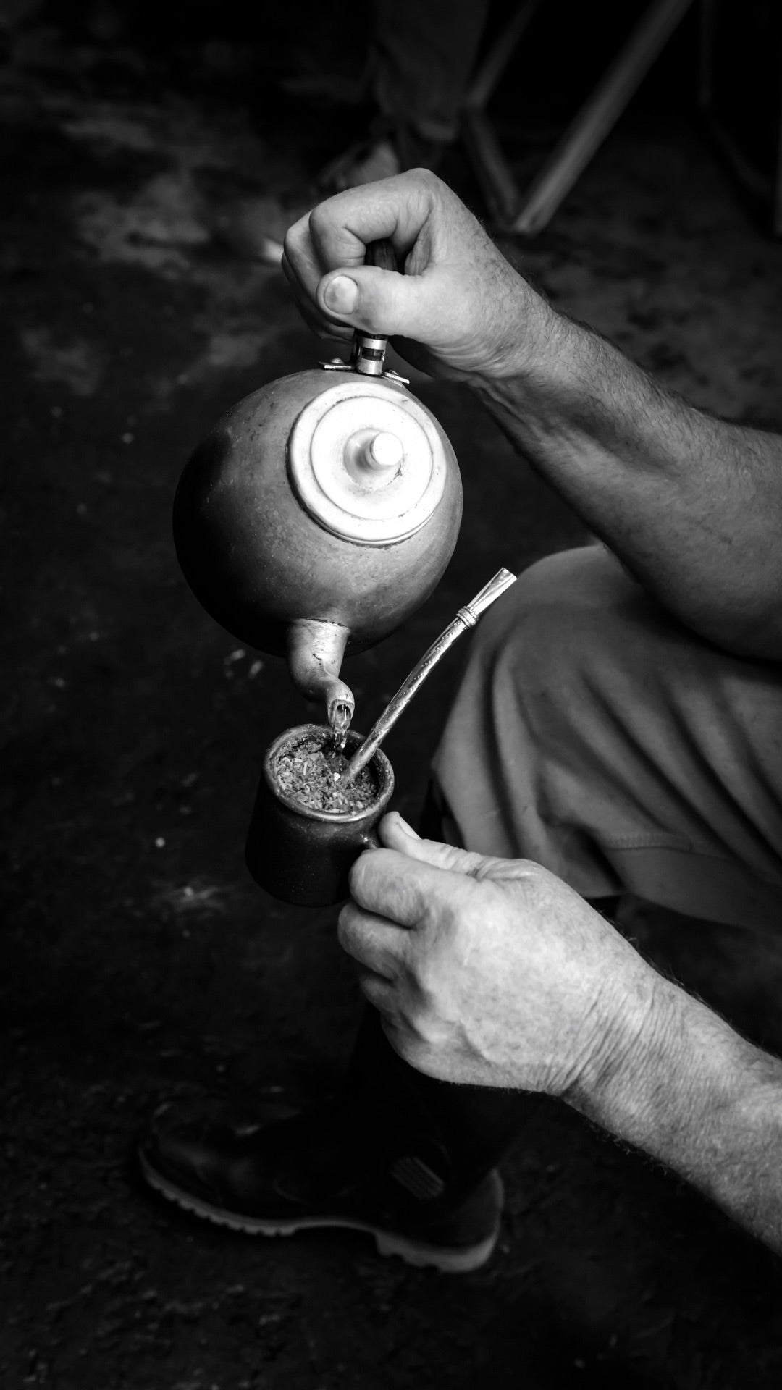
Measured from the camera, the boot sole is 142 cm away.
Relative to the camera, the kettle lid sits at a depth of 105 cm.
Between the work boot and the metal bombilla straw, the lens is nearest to the metal bombilla straw.
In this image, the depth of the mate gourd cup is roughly 103 cm.
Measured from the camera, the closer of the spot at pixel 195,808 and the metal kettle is the metal kettle.
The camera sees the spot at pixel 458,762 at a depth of 130 cm.
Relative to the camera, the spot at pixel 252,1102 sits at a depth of 152 cm.
